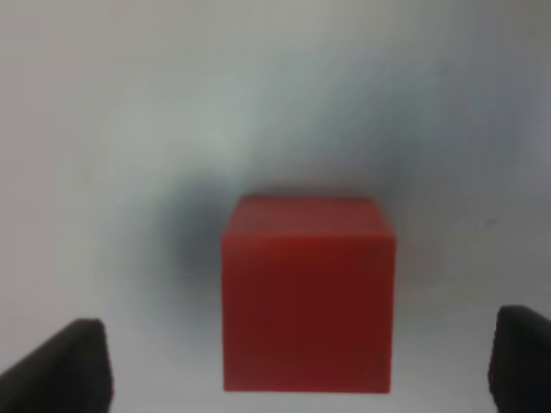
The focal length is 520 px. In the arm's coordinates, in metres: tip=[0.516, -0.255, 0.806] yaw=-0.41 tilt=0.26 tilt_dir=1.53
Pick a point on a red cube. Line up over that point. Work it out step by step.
Red cube: pixel (306, 292)
Where the gripper would land: (288, 331)
Error right in the picture ≈ 0.005 m
Error up in the picture ≈ 0.010 m
Picture right, in the arm's axes = (cos(yaw), sin(yaw)) = (cos(-0.41), sin(-0.41)) = (0.917, -0.399)
Picture up, in the arm's axes = (-sin(yaw), cos(yaw)) = (0.399, 0.917)
Move = error right × picture right + error up × picture up = 0.005 × (0.917, -0.399) + 0.010 × (0.399, 0.917) = (0.009, 0.007) m
Target = tip + move = (0.516, -0.255) + (0.009, 0.007) = (0.525, -0.248) m
Distance to move = √(0.009² + 0.007²) = 0.011 m
Lined up before moving (within 0.02 m)? 0.011 < 0.02, so yes
